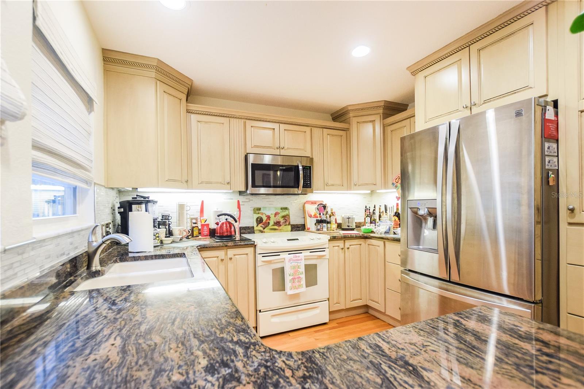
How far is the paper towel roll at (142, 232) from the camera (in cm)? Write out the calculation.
Edges: (140, 211), (140, 252)
Actual size ≈ 29.7 cm
Size in pixels = 252 - 211 = 41 px
Focal length ≈ 250 px
Depth = focal length × actual size / size in pixels = 250 × 29.7 / 41 = 181.1 cm
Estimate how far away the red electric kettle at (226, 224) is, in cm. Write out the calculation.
Edges: (226, 212), (226, 240)
Actual size ≈ 28.0 cm
Size in pixels = 240 - 212 = 28 px
Depth = focal length × actual size / size in pixels = 250 × 28.0 / 28 = 250.0 cm
